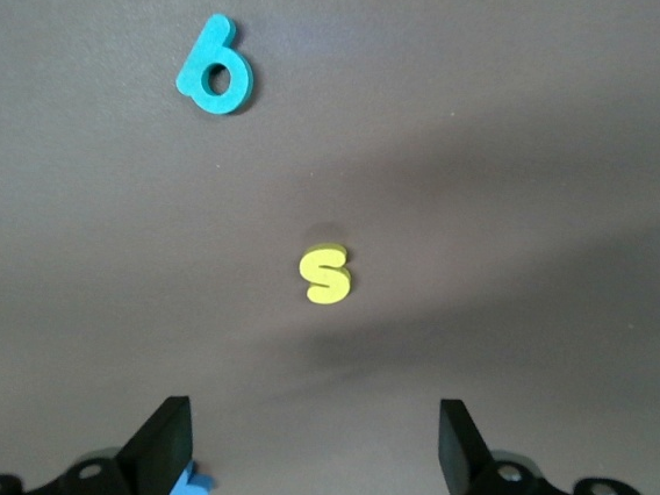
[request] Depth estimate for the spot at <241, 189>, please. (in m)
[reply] 0.188 m
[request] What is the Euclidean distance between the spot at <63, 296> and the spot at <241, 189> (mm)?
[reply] 102 mm
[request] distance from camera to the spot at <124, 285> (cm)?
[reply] 20.7 cm
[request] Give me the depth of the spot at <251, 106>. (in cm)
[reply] 17.7 cm
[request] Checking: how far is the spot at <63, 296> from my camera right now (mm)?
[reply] 213 mm
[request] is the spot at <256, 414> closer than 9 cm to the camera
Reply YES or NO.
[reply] NO
